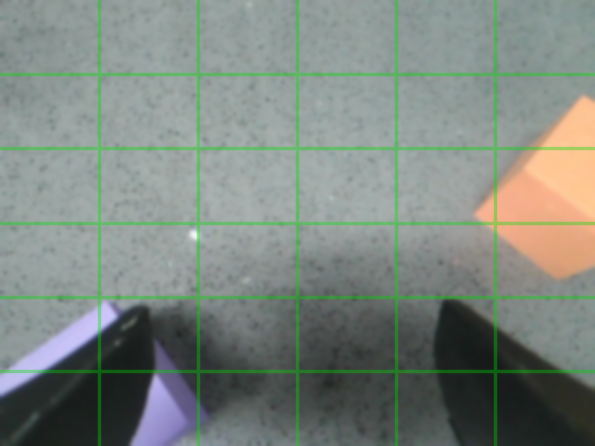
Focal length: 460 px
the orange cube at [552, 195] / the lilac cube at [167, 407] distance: 194 mm
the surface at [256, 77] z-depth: 305 mm
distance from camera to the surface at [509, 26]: 334 mm
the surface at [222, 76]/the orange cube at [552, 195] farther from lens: the surface at [222, 76]
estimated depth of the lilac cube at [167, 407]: 175 mm
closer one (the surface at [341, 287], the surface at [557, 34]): the surface at [341, 287]
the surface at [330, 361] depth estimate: 242 mm
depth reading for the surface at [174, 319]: 245 mm
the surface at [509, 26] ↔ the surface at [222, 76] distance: 210 mm
